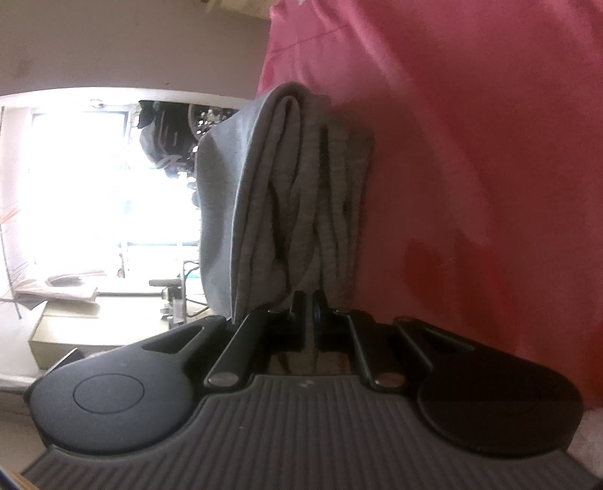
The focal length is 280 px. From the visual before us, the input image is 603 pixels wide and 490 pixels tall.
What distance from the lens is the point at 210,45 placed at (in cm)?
98.0

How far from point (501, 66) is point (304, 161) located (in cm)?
10.1

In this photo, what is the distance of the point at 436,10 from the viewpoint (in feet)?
0.314

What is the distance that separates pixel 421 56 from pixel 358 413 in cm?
14.3

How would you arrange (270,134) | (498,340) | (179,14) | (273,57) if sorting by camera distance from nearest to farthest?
(498,340) < (270,134) < (273,57) < (179,14)

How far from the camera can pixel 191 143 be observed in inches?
60.14

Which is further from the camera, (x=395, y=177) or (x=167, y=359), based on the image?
(x=395, y=177)

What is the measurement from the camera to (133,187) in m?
2.396

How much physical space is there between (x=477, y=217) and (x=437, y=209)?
2.0 centimetres

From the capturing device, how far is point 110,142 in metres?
2.127

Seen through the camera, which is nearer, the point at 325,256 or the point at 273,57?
the point at 325,256

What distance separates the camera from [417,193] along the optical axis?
0.121 metres

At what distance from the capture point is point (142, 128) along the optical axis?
1375 millimetres

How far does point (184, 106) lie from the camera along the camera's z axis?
1360 mm

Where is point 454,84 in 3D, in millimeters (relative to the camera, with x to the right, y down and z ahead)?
(64, -65, 97)

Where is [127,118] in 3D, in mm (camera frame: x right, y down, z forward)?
(-1680, -1104, 2132)

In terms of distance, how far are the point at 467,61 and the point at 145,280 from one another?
2689mm

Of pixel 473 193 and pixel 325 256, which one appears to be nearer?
pixel 473 193

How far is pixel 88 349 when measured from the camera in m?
1.348

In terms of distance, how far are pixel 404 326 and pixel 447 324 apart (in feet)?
0.147

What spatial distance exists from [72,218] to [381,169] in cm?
306.5

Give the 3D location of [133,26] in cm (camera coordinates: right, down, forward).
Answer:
(-72.3, -87.5, 78.1)

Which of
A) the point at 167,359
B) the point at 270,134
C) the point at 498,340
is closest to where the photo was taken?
the point at 167,359
